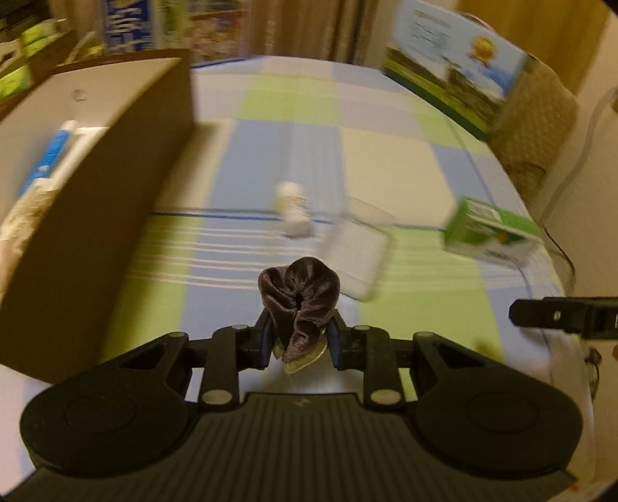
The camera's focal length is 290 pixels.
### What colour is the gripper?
Black

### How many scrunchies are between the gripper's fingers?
There is one scrunchie between the fingers.

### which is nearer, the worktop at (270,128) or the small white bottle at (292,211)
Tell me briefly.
The small white bottle, by the look of it.

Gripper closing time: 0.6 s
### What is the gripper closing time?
0.6 s

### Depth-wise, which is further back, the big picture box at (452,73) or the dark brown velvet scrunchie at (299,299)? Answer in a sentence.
The big picture box is further.

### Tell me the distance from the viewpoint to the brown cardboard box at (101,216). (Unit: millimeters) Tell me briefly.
Maybe 167 mm.

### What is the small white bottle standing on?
The small white bottle is standing on the checked tablecloth.

